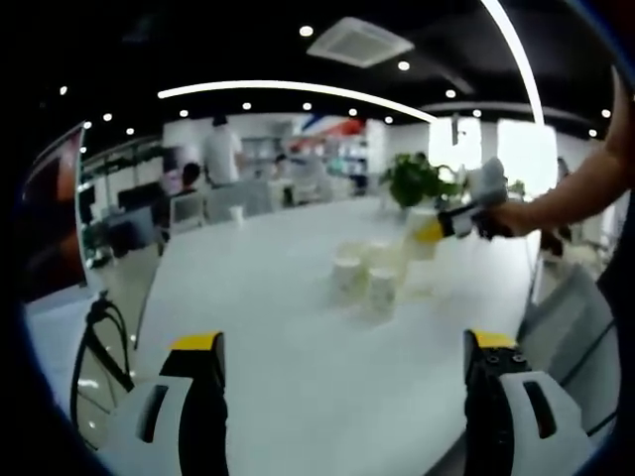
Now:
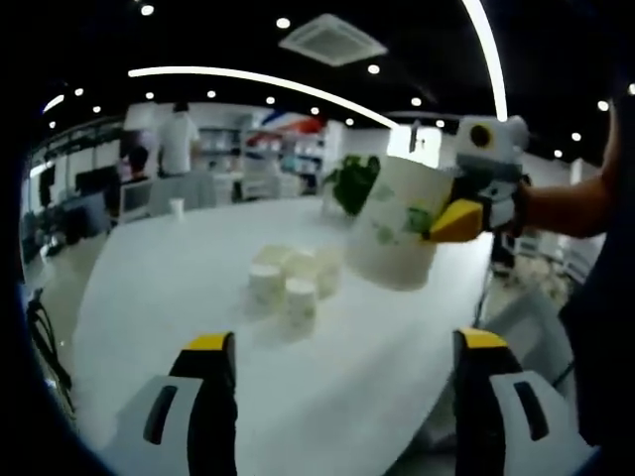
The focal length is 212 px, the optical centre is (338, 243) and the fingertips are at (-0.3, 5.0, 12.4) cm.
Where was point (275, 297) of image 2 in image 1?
[356, 285]
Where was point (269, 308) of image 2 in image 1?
[351, 295]
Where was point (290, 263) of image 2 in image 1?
[367, 254]
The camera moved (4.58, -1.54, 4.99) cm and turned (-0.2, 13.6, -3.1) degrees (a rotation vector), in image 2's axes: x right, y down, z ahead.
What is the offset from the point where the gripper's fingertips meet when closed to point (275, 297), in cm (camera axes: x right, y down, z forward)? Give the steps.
In image 1: (356, 285)
Lens distortion: too large to triangulate
Depth ≈ 34.1 cm
Right of the camera ≈ -10.8 cm
Down from the camera ≈ 9.2 cm
Offset = (right, down, depth) − fingertips = (-10.8, 9.2, 34.1) − (-0.3, 5.0, 12.4) = (-10.5, 4.2, 21.7) cm
Would the fingertips close on that exact spot? no
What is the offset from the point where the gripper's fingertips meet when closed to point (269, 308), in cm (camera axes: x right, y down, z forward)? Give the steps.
In image 1: (351, 295)
Lens distortion: too large to triangulate
Depth ≈ 34.3 cm
Right of the camera ≈ -12.1 cm
Down from the camera ≈ 11.3 cm
Offset = (right, down, depth) − fingertips = (-12.1, 11.3, 34.3) − (-0.3, 5.0, 12.4) = (-11.8, 6.3, 21.9) cm
Would the fingertips close on that exact spot? no
